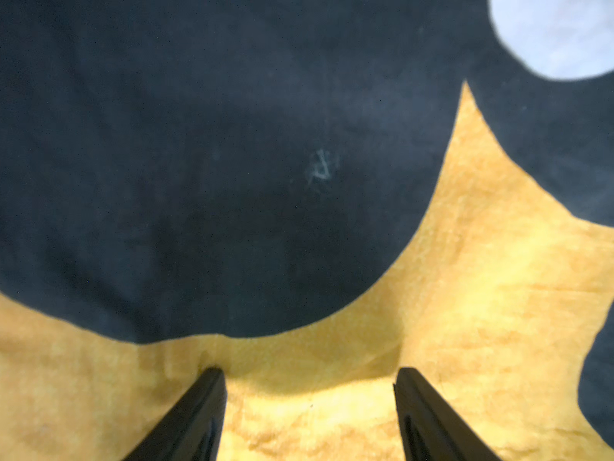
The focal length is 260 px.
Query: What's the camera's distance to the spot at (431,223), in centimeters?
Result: 8.4
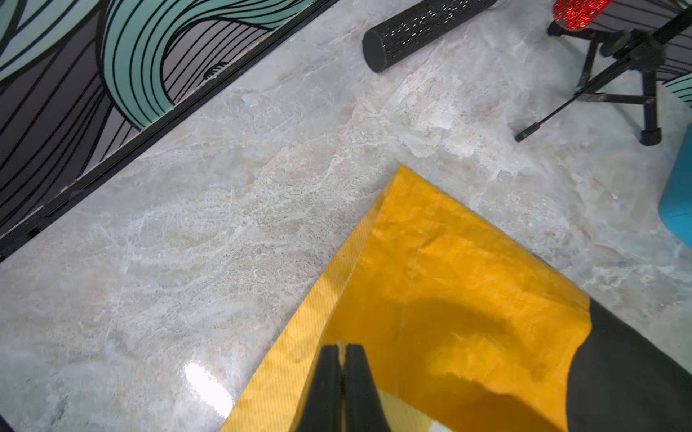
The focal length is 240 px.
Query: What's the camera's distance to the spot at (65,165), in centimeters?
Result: 23.4
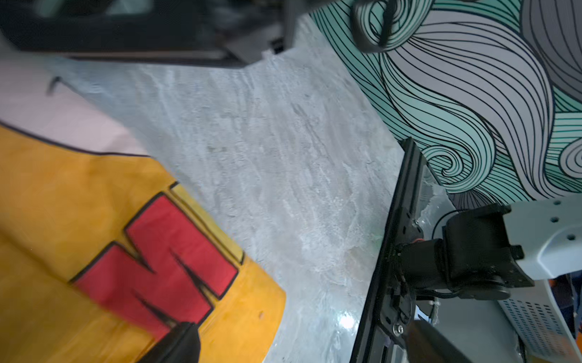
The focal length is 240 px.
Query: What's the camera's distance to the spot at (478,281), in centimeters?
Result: 25.9
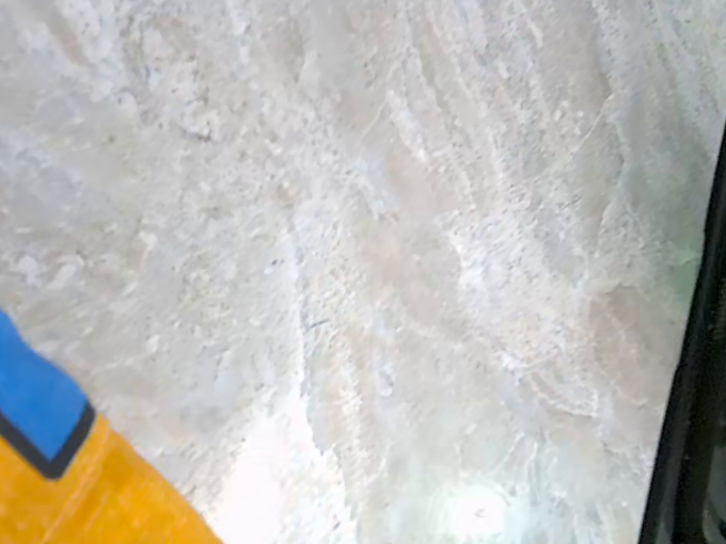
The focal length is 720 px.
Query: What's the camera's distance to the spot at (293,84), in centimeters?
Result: 18.3
